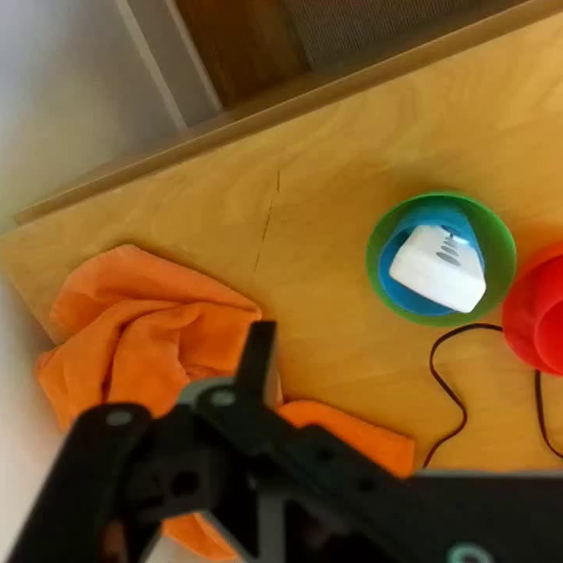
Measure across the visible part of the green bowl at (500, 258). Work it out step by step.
Real size ≈ 11.6 cm
Opposite edges: (365, 259), (516, 259)
Size in pixels = 516 − 365 = 151 px
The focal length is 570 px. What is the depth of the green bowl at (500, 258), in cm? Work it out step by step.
Distance = focal length × real size ÷ size in pixels = 570 × 11.6 ÷ 151 = 43.8 cm
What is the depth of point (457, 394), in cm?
57.4
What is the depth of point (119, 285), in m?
0.581
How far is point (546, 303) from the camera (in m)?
0.413
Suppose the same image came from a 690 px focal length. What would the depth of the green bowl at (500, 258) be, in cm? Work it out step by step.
Distance = focal length × real size ÷ size in pixels = 690 × 11.6 ÷ 151 = 53.0 cm
